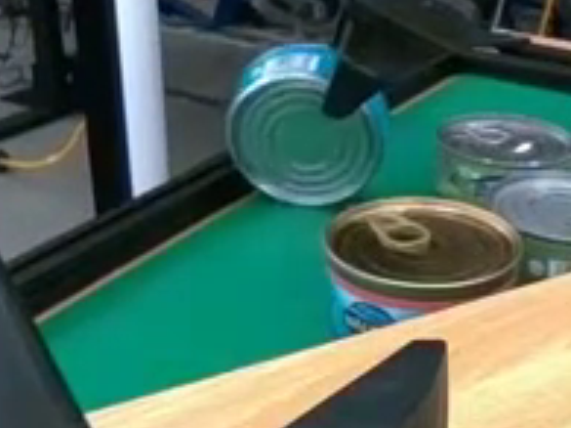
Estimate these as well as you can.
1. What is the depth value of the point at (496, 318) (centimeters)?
approximately 34.2 cm
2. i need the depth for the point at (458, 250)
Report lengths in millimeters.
approximately 403 mm
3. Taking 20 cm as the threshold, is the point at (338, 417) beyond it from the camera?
no
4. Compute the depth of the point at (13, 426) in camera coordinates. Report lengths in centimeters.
approximately 8.0 cm
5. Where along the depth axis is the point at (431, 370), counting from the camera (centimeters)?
approximately 9.7 cm
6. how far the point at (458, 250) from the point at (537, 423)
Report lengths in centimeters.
approximately 12.6 cm
